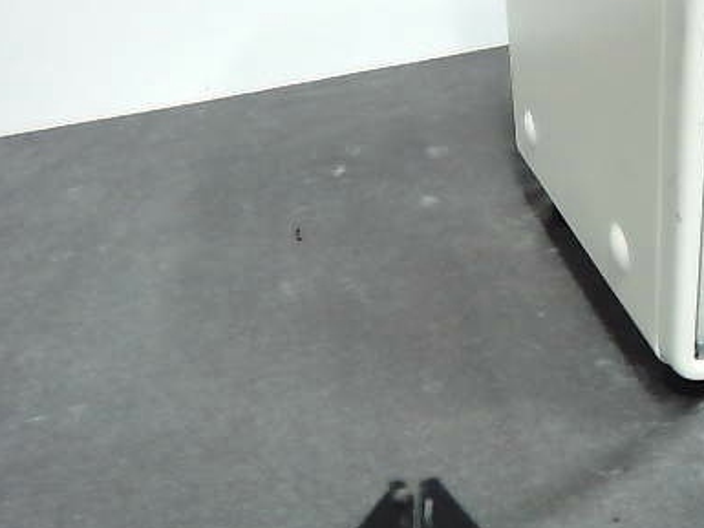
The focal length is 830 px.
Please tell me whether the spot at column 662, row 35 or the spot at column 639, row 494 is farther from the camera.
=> The spot at column 639, row 494
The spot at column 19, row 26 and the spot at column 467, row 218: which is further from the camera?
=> The spot at column 19, row 26
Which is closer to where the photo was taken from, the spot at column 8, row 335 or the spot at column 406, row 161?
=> The spot at column 8, row 335
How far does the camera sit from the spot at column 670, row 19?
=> ~21.7 cm
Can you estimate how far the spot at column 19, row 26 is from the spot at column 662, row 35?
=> ~57.0 cm
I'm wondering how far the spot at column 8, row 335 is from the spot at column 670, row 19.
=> ~34.5 cm
